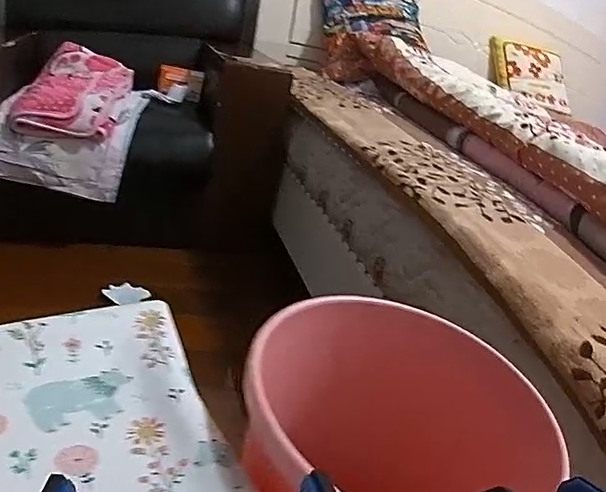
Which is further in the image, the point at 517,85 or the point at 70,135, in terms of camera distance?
the point at 517,85

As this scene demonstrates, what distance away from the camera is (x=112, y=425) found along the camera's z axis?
0.889 ft

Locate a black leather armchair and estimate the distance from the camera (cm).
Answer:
(127, 52), 151.8 cm

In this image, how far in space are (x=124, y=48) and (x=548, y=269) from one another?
137.7cm

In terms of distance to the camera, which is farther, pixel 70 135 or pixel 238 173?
pixel 238 173

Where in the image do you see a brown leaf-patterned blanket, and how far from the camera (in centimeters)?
(582, 320), 54.9 centimeters

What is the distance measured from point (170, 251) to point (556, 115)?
1595mm

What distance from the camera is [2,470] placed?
22.1cm

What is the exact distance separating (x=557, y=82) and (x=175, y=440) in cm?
224.4

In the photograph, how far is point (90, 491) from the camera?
0.229m

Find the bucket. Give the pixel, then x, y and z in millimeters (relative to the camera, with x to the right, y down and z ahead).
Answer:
(405,421), at (88, 140, 418)

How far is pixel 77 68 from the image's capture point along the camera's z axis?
4.318 ft

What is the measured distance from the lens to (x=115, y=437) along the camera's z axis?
0.265 m

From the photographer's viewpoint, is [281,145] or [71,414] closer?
[71,414]

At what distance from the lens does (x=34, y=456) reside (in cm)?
23.6

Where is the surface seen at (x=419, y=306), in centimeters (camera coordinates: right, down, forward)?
(17.9, 8.6, 79.3)

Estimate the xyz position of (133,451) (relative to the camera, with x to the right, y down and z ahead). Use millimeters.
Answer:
(-90, 110, 261)

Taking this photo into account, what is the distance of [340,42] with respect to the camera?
1.649m

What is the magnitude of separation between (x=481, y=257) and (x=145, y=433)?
52.3 cm

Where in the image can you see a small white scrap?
(123, 293)

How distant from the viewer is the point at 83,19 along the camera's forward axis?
1491mm
